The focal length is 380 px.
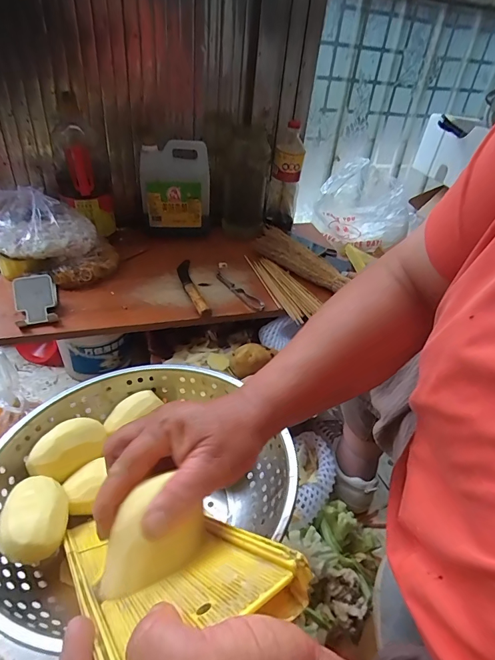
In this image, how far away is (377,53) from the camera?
100.8 cm

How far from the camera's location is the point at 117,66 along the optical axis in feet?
3.340

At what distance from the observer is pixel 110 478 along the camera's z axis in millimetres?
257

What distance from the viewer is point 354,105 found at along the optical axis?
3.499 ft

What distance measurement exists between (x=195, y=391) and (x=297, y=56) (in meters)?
0.854

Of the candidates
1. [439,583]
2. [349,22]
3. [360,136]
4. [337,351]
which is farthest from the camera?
[360,136]

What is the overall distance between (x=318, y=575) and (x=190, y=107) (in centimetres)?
113.0

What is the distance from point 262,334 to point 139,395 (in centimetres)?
32.2

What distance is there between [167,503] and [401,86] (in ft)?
4.107

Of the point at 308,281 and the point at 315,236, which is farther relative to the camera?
the point at 315,236

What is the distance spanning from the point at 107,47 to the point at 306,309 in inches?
32.16

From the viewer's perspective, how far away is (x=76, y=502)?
16.86 inches

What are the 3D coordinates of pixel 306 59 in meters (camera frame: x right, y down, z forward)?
(0.143, -0.656, 0.922)

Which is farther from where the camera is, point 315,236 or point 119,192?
point 119,192

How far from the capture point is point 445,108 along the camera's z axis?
1159mm

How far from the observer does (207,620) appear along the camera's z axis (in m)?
0.178

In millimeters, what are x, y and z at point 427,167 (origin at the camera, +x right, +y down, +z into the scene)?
(545, -495, 1156)

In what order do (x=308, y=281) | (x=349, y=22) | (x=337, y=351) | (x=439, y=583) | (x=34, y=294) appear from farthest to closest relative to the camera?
(x=349, y=22), (x=308, y=281), (x=34, y=294), (x=337, y=351), (x=439, y=583)

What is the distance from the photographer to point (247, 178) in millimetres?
965

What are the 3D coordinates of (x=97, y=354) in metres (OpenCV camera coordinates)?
(-0.347, 0.056, 0.882)

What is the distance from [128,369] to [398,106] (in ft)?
3.572

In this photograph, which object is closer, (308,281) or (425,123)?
(308,281)

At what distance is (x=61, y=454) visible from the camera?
17.60 inches
